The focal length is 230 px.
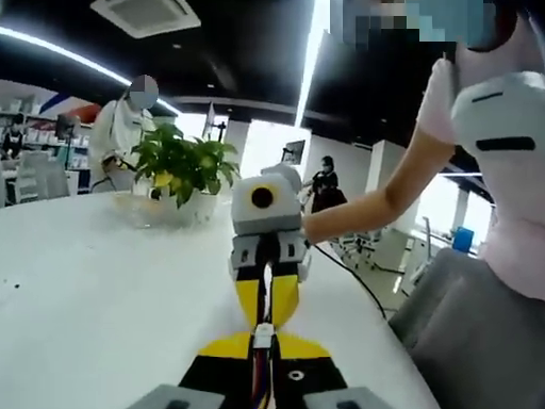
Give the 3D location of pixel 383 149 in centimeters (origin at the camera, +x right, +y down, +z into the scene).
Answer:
(248.5, -128.3, 450.7)

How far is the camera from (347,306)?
1.223 ft

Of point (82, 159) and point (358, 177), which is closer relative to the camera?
point (82, 159)

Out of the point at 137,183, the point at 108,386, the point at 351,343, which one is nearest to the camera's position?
the point at 108,386

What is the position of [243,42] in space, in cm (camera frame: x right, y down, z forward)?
(-40.8, -244.0, 268.2)

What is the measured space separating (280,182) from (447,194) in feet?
19.892

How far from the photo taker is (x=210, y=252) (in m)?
0.509

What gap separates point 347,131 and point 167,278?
18.363 ft

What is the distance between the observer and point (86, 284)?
0.766ft

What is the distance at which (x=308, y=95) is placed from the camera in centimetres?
397.7

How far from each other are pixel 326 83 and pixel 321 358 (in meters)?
4.080

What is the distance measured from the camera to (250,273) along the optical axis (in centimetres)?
19.1

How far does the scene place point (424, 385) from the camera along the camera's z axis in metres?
0.162

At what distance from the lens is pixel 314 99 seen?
410.4cm

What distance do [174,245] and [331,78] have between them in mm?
3682

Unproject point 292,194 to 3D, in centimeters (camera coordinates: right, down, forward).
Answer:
(2.1, -1.1, 24.5)

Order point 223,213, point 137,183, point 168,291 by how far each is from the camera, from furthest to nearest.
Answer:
point 223,213
point 137,183
point 168,291

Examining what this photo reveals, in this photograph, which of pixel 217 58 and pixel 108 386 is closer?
pixel 108 386

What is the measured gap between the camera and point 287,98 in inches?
171.80

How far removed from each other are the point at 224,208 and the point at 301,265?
1.078 metres

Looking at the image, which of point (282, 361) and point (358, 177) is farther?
point (358, 177)

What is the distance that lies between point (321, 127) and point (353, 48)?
118.61 inches

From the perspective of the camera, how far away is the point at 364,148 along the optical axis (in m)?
5.415
